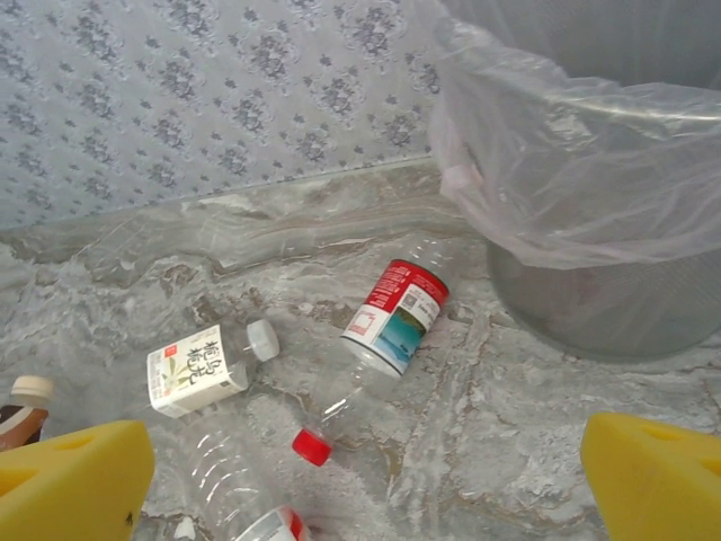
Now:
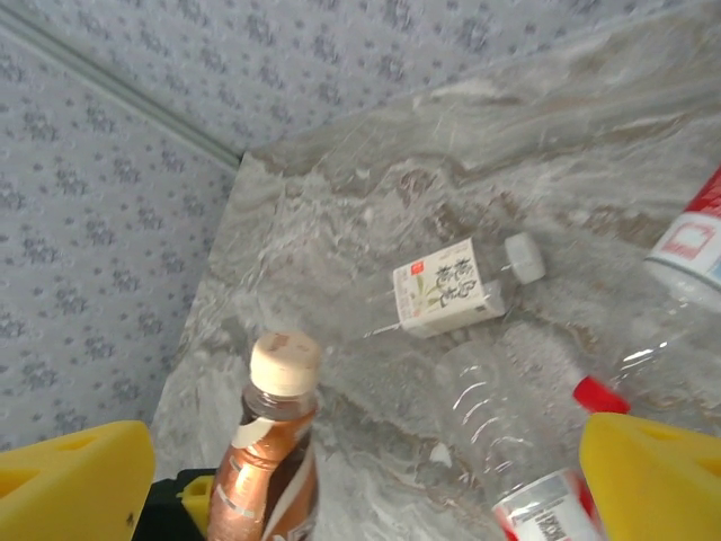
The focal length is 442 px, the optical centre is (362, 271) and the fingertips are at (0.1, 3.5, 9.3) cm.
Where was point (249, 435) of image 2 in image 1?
out of view
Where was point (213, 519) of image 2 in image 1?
out of view
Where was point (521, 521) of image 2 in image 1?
out of view
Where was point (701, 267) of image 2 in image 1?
[367, 341]
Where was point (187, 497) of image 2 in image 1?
out of view
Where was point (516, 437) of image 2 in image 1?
[245, 488]
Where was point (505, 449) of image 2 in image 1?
[235, 499]
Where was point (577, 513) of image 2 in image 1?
[287, 539]
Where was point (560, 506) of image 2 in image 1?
[275, 536]
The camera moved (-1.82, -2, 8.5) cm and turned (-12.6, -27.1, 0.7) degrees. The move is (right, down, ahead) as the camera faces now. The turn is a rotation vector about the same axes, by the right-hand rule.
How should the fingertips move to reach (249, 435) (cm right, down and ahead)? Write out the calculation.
Match in image 1: out of view, so can't triangulate
Depth by eye ≈ 20.8 cm
Right of the camera = (x − centre x) × depth / focal length = (249 − 362) × 20.8 / 442 = -5.3 cm
Down from the camera = (y − centre y) × depth / focal length = (435 − 271) × 20.8 / 442 = 7.7 cm
From the fingertips = (right, down, depth) − fingertips = (-5.3, 7.7, 20.8) − (0.1, 3.5, 9.3) = (-5.4, 4.2, 11.5) cm
Between the fingers? no
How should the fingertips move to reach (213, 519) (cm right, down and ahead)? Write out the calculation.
Match in image 1: out of view, so can't triangulate
Depth by eye ≈ 22.6 cm
Right of the camera ≈ -7.7 cm
Down from the camera ≈ 12.9 cm
From the fingertips = (right, down, depth) − fingertips = (-7.7, 12.9, 22.6) − (0.1, 3.5, 9.3) = (-7.8, 9.4, 13.3) cm
Between the fingers? no
